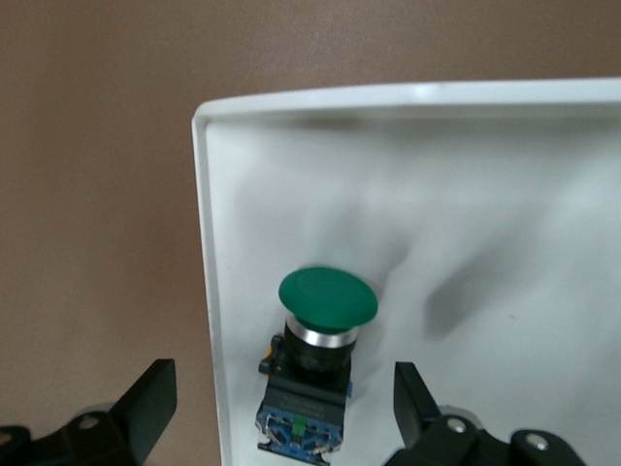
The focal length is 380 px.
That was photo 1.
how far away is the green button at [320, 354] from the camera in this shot Approximately 18.3cm.
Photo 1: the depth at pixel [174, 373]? Close to 15.1cm.
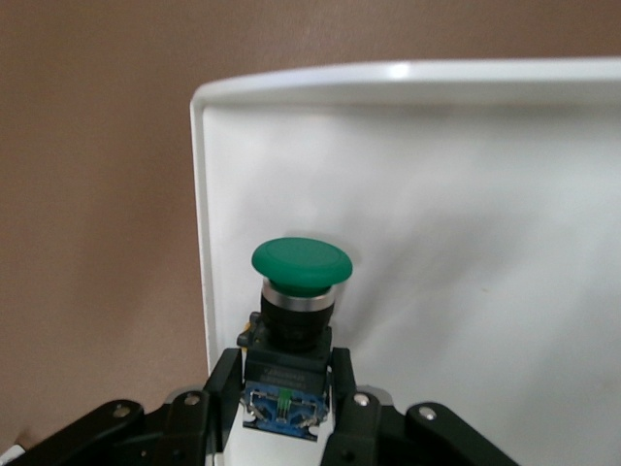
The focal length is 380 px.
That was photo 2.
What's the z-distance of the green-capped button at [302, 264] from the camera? It's roughly 13.9cm from the lens.
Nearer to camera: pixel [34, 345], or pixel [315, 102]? Pixel [315, 102], I think.
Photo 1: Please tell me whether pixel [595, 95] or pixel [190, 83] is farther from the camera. Pixel [190, 83], it's more distant.
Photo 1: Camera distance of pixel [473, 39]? The depth is 20.1cm.
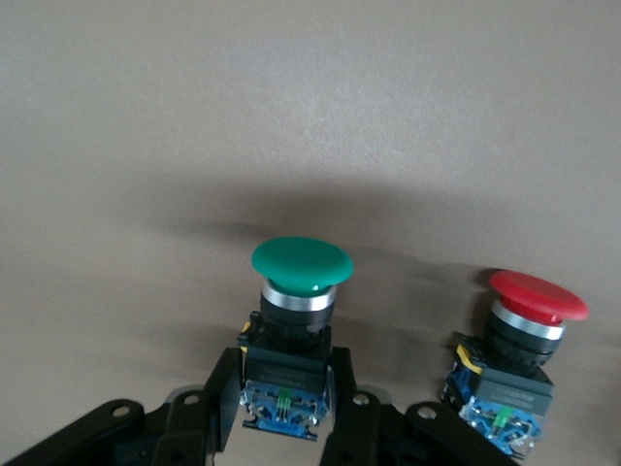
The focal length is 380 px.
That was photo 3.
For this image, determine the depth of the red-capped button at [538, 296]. It's 15.4cm away.
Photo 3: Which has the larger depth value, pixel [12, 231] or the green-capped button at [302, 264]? Pixel [12, 231] is deeper.
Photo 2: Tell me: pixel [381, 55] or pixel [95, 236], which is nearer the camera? It's pixel [381, 55].
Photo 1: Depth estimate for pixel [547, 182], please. I'd estimate 16.9cm.
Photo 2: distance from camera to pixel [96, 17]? Roughly 23.4cm.
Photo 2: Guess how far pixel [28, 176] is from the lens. I'd say 26.7cm.
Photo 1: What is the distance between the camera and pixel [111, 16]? I'd say 22.2cm.
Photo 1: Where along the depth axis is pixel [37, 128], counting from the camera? Looks like 24.6cm.
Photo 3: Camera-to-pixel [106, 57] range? 17.6cm.
